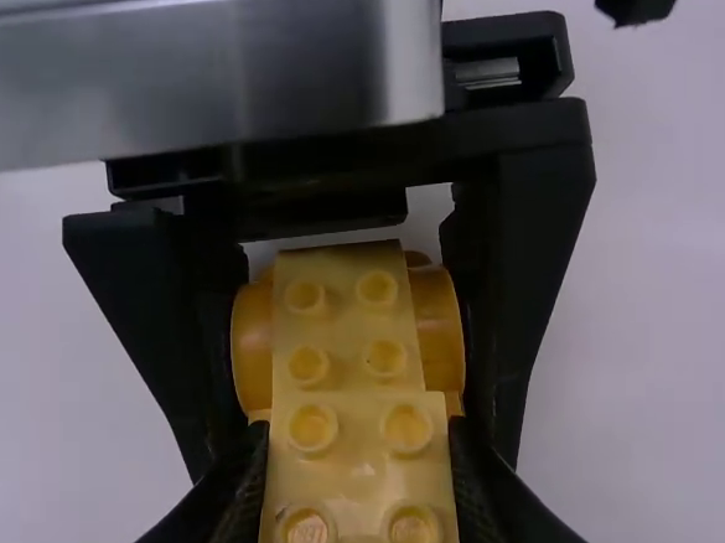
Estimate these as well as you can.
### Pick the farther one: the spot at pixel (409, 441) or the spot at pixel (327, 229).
spot at pixel (327, 229)

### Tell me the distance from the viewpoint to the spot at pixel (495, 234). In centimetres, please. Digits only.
9

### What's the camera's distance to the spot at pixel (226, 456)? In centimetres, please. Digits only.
8

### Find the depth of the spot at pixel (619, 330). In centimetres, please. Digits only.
15

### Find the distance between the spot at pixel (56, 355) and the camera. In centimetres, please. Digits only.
15

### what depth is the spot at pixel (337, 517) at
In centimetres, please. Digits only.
8

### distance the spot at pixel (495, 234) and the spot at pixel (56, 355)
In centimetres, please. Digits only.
14

